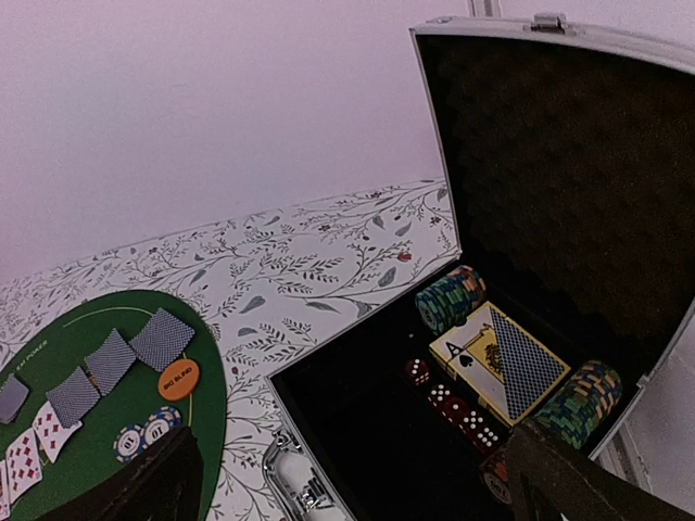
The lateral correction needed for the orange button is to the left.
The axial distance from the jaws to the orange button is 7.2 in.
